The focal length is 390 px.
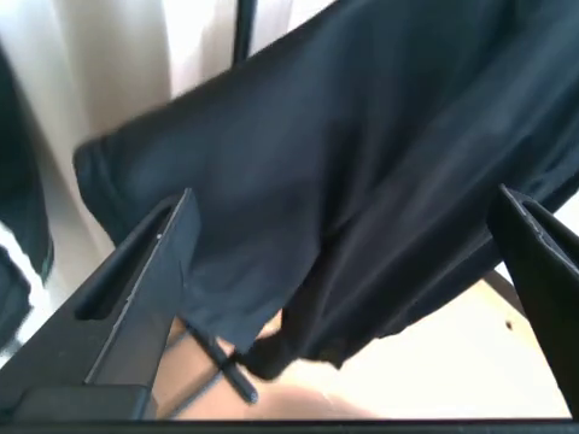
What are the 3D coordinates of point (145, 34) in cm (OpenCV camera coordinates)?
(-20.1, -25.7, 56.5)

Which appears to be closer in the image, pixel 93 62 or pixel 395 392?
pixel 93 62

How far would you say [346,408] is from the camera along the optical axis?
46.66 inches

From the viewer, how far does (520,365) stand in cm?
136.5

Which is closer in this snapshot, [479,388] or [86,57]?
[86,57]

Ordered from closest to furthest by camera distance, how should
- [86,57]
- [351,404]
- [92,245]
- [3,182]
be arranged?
[3,182]
[86,57]
[92,245]
[351,404]

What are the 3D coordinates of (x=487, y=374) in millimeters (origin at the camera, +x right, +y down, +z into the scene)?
(699, 555, 1327)

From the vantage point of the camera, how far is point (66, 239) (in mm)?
716

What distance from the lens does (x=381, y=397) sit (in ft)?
4.01

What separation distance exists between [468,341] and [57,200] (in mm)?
1358

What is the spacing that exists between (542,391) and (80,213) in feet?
5.03

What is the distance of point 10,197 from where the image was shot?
429mm

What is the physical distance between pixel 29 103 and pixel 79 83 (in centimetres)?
10.8

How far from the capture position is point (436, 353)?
1342mm

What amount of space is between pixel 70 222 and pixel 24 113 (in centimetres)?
25.9

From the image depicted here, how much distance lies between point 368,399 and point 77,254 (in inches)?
36.62

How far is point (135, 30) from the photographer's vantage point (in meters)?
0.55

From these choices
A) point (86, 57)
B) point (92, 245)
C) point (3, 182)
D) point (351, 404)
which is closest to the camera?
point (3, 182)

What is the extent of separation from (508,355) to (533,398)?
0.516 ft

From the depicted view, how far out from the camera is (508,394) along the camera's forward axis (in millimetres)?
1294

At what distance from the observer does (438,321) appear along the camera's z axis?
1414mm

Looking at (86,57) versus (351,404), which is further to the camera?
(351,404)

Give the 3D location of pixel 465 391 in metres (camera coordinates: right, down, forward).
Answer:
(0.594, 0.590, 1.280)
